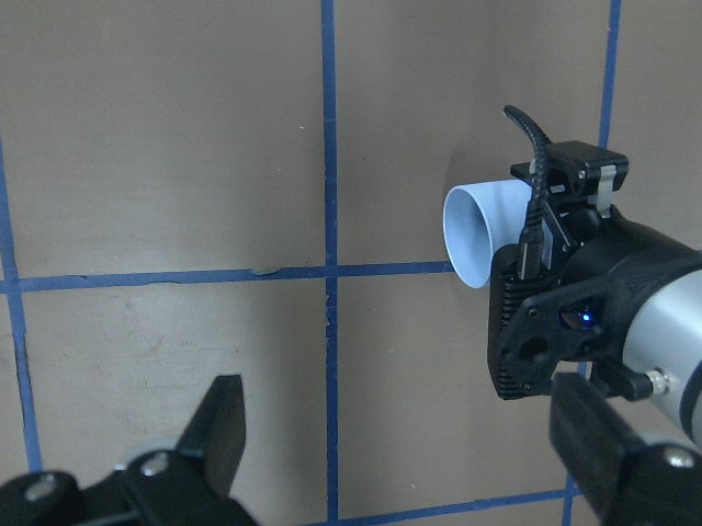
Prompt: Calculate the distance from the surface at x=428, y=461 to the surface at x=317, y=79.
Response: 35 cm

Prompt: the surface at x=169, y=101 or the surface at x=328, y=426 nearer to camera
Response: the surface at x=169, y=101

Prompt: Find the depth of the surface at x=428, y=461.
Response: 47 cm

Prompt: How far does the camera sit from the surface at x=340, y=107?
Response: 40 cm

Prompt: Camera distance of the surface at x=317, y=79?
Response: 39 cm

